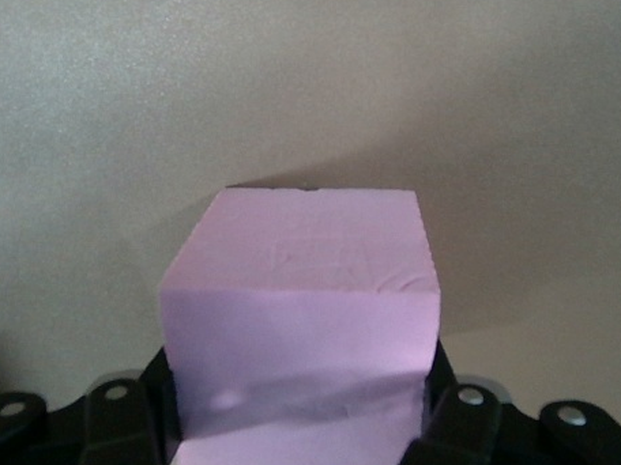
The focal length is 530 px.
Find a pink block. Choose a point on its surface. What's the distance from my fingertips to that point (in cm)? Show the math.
Where the fingertips would meet: at (307, 358), depth ≈ 16.4 cm
Pink block: at (301, 295), depth ≈ 11.8 cm
Forward = object depth − fingertip depth = 11.8 − 16.4 = -4.6 cm
Right of the fingertips ≈ 0.2 cm
Down from the fingertips ≈ -3.2 cm
Total distance = √(forward² + right² + down²) = √((-4.6)² + 0.2² + (-3.2)²) = 5.6 cm
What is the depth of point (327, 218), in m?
0.152
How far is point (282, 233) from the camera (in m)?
0.143
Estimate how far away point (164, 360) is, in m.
0.129
